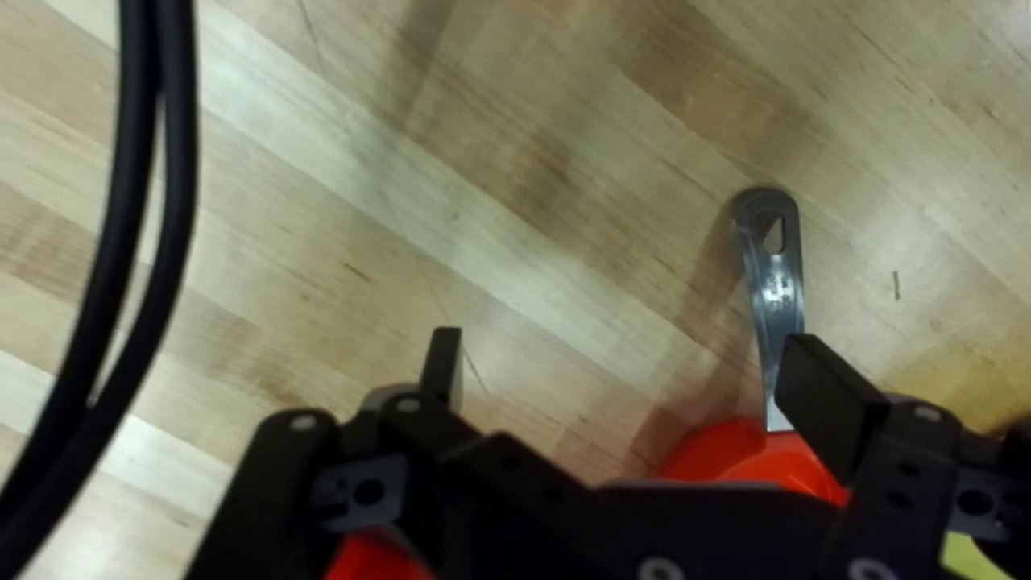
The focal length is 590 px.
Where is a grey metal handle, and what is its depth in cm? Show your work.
Location: (771, 268)
Opposite edges: (752, 312), (803, 304)
Apparent size = √((803 - 752)² + (312 - 304)²) = 52 px
Actual size ≈ 1.6 cm
Depth = focal length × actual size / apparent size = 590 × 1.6 / 52 = 18.2 cm
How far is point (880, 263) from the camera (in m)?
0.20
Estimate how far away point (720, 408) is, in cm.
21.6
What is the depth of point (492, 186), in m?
0.18
